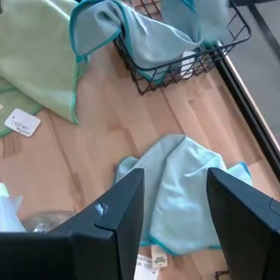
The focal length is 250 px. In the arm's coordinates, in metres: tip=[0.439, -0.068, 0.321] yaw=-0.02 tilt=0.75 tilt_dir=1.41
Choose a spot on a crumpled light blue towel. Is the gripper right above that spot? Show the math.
Crumpled light blue towel: at (179, 183)
Where the gripper would land: (139, 224)
Error right in the picture ≈ 0.064 m
Error up in the picture ≈ 0.066 m
Picture right, in the arm's axes = (cos(yaw), sin(yaw)) = (cos(-0.02), sin(-0.02)) = (1.000, -0.020)
Picture up, in the arm's axes = (-sin(yaw), cos(yaw)) = (0.020, 1.000)
Move = error right × picture right + error up × picture up = 0.064 × (1.000, -0.020) + 0.066 × (0.020, 1.000) = (0.065, 0.065) m
Target = tip + move = (0.439, -0.068) + (0.065, 0.065) = (0.504, -0.003) m
Distance to move = √(0.065² + 0.065²) = 0.092 m
Lined up (within 0.02 m)? 0.092 ≥ 0.02, so no
